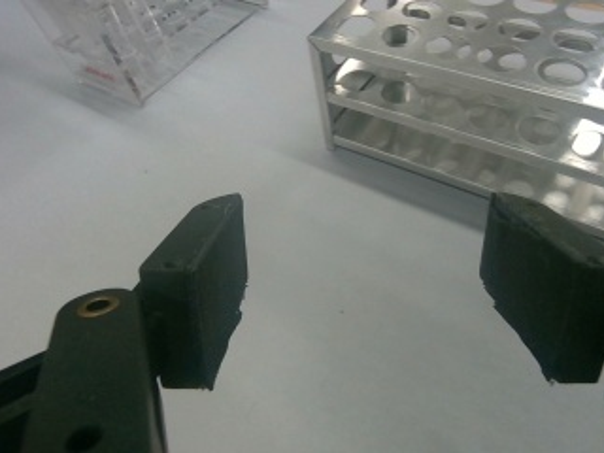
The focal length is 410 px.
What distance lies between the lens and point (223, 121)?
0.283 m

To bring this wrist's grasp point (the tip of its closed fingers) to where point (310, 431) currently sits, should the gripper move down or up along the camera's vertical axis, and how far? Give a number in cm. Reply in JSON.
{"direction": "down", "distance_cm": 7.2}

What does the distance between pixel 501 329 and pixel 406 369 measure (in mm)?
45

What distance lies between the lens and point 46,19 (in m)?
0.294

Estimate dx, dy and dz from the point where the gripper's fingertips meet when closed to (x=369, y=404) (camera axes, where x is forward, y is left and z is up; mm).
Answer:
(52, -9, -63)

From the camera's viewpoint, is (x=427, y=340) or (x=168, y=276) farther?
(x=427, y=340)

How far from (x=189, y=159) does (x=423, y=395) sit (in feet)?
0.636

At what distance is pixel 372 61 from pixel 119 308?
0.155m

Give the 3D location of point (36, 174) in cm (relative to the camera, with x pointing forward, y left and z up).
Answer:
(28.0, 17.2, 3.4)

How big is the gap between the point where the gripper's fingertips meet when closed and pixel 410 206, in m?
0.115

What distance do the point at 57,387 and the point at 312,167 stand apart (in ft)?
0.662

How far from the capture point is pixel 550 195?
179 mm

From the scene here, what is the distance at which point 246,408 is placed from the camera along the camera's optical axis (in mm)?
170

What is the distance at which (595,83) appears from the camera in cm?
14.5

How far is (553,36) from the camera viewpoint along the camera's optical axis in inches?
6.47

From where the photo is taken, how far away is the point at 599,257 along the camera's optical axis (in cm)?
6.9

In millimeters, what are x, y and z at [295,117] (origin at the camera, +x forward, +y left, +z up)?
(275, 4, 72)

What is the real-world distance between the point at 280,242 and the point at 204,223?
0.128 metres

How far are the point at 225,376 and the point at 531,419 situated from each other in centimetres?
12.5

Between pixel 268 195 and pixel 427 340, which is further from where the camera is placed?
pixel 268 195

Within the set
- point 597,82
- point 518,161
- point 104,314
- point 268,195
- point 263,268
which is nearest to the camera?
point 104,314

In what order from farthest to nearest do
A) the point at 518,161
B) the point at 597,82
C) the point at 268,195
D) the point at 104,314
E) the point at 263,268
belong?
the point at 268,195
the point at 263,268
the point at 518,161
the point at 597,82
the point at 104,314

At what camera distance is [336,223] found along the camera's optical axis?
0.218 m

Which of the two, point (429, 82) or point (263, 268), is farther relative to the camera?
point (263, 268)

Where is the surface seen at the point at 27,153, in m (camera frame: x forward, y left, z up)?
(0.294, 0.187, 0.050)

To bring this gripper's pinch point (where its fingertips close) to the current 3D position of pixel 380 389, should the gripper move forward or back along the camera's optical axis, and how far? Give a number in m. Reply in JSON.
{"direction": "forward", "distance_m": 0.055}

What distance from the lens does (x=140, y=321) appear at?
68mm
